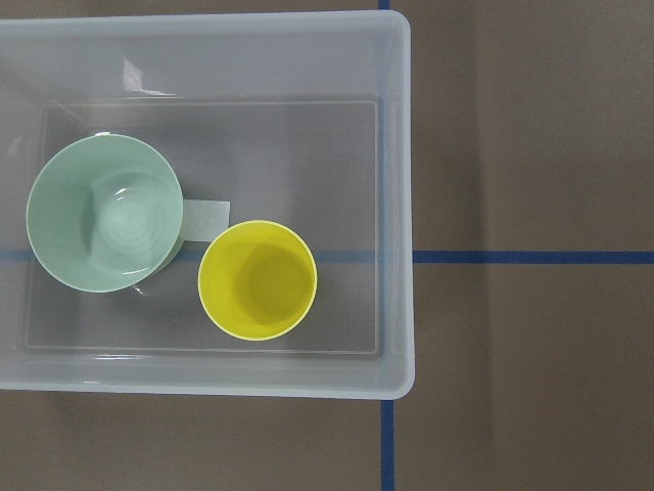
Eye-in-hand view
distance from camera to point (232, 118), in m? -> around 0.405 m
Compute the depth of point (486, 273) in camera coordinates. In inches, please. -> around 14.9 in
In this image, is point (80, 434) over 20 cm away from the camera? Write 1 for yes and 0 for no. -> 1
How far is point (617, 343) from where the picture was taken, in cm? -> around 36.6 cm
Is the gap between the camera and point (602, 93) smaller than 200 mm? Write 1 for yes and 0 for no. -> 0
